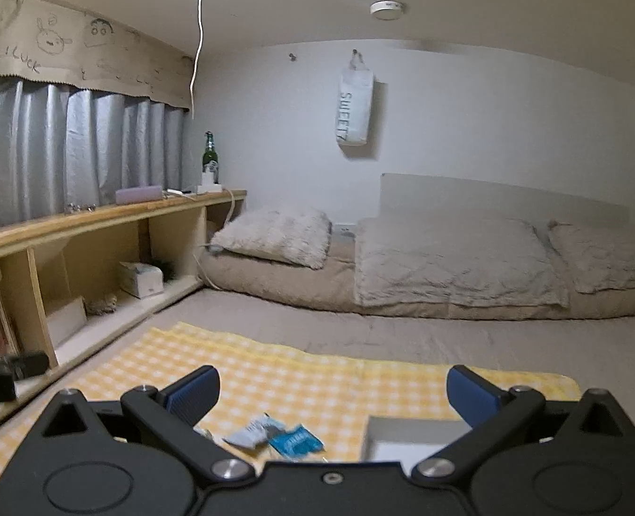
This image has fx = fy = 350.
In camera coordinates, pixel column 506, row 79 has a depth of 1153 millimeters.
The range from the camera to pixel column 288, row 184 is 1458 millimeters.
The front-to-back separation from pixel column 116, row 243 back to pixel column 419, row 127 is 242 millimeters.
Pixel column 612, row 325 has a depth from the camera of 830 millimeters.
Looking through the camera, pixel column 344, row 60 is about 1284 millimeters away.
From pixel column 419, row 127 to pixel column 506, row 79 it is 445 millimeters.
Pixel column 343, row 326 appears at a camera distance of 964 millimeters.
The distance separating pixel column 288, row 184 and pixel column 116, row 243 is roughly 736 millimeters.
